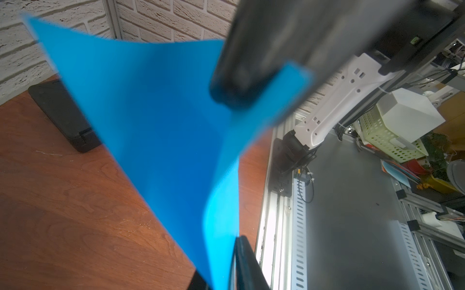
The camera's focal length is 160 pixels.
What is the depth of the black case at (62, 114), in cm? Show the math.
Physical span ≈ 19.9 cm
Edges: (42, 83), (87, 151)
Apparent span = √((87 − 42)² + (151 − 83)²) = 82 px
Depth = focal length × physical span / apparent span = 160 × 19.9 / 82 = 38.8 cm
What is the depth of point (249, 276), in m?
0.065
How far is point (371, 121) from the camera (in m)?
0.672
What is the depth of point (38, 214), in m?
0.309
